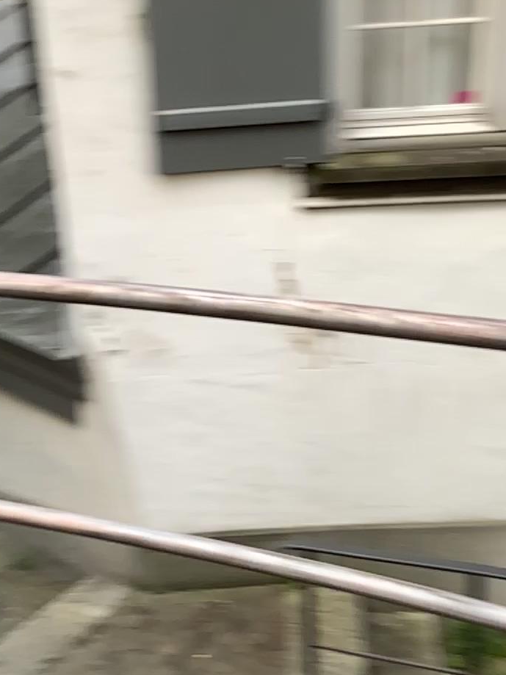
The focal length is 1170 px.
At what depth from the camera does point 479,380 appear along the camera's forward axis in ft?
15.6

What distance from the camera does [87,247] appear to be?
4567 mm

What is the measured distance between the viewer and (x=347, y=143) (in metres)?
4.50

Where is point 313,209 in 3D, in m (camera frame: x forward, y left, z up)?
(4.56, -0.24, 0.50)

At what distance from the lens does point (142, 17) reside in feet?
13.4

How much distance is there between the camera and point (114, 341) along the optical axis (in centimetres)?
481

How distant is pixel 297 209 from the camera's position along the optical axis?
455 cm

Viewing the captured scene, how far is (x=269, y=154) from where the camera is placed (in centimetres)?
440

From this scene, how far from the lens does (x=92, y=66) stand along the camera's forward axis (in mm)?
4199

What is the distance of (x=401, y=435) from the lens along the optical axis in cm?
494

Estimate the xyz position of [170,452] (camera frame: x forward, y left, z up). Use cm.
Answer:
(497, 35, -48)
